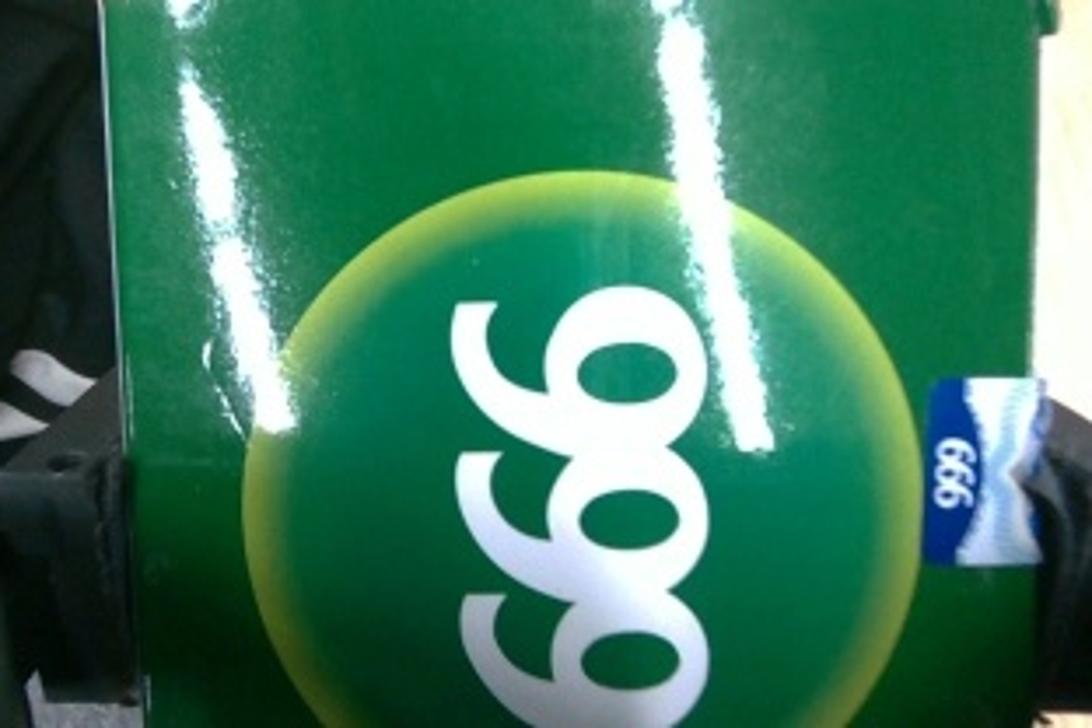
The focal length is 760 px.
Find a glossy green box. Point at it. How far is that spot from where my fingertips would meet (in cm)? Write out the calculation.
Where the fingertips would meet: pixel (531, 351), depth ~ 11.2 cm
Glossy green box: pixel (579, 229), depth ~ 6.3 cm
Forward = object depth - fingertip depth = 6.3 - 11.2 = -4.9 cm
Right of the fingertips ~ 0.0 cm
Down from the fingertips ~ -1.3 cm
Total distance = sqrt(forward**2 + right**2 + down**2) = sqrt((-4.9)**2 + 0.0**2 + (-1.3)**2) = 5.1 cm
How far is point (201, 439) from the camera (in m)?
0.067
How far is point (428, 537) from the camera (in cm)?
6.6
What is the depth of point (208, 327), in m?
0.066
